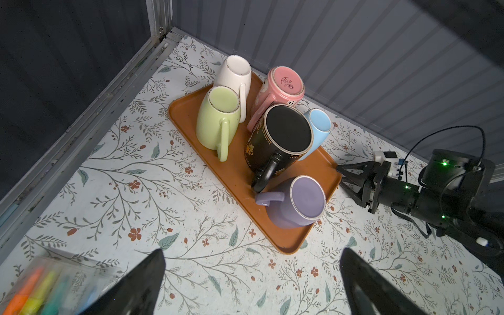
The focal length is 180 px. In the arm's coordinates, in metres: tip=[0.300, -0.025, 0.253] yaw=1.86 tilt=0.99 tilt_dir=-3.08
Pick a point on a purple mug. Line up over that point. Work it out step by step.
Purple mug: at (300, 201)
Where the gripper would land: (204, 260)
Offset right in the picture ≈ 0.145 m
Offset up in the picture ≈ 0.082 m
Picture right, in the arm's axes = (cos(yaw), sin(yaw)) = (cos(1.86), sin(1.86)) = (-0.285, 0.958)
Picture up, in the arm's axes = (-sin(yaw), cos(yaw)) = (-0.958, -0.285)
Move = offset right · picture right + offset up · picture up = 0.145 · (-0.285, 0.958) + 0.082 · (-0.958, -0.285) = (-0.120, 0.116) m
Target = tip + move = (0.300, -0.025) + (-0.120, 0.116) = (0.180, 0.091) m
Distance to move = √((-0.120)² + 0.116²) = 0.167 m
Lined up already (within 0.02 m)? 0.167 ≥ 0.02, so no
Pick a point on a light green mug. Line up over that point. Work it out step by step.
Light green mug: at (218, 121)
Where the gripper would land: (204, 260)
Offset right in the picture ≈ -0.009 m, ignoring height (the point only appears right of the landing spot because of the viewpoint)
Offset up in the picture ≈ 0.195 m
Picture right, in the arm's axes = (cos(yaw), sin(yaw)) = (cos(1.86), sin(1.86)) = (-0.285, 0.958)
Picture up, in the arm's axes = (-sin(yaw), cos(yaw)) = (-0.958, -0.285)
Move = offset right · picture right + offset up · picture up = -0.009 · (-0.285, 0.958) + 0.195 · (-0.958, -0.285) = (-0.184, -0.064) m
Target = tip + move = (0.300, -0.025) + (-0.184, -0.064) = (0.116, -0.089) m
Distance to move = √((-0.184)² + (-0.064)²) = 0.195 m
Lined up already (within 0.02 m)? 0.195 ≥ 0.02, so no
